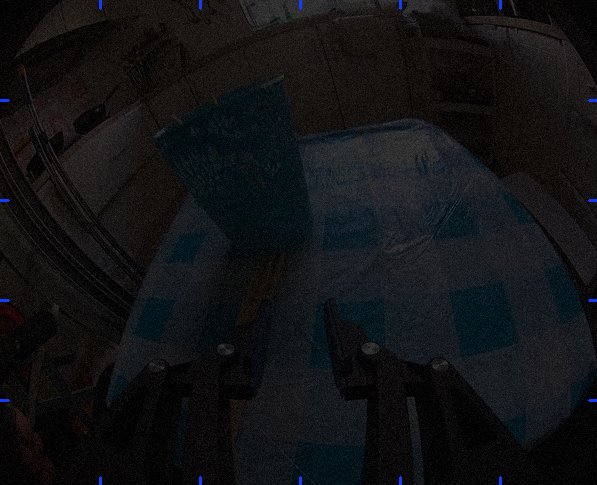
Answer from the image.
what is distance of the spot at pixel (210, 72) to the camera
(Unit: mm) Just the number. 859
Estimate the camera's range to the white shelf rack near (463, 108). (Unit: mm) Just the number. 609
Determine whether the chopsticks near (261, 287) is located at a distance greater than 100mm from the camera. yes
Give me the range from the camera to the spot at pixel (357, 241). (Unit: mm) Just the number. 222
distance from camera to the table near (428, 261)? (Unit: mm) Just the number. 180
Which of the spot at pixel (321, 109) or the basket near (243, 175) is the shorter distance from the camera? basket near (243, 175)
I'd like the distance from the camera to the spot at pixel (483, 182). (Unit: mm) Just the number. 209
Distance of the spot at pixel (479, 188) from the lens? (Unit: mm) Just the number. 206
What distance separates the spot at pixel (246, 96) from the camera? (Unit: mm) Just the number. 123
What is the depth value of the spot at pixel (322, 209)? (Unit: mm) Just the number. 269
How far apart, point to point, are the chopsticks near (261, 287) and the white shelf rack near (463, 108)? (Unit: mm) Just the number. 1011
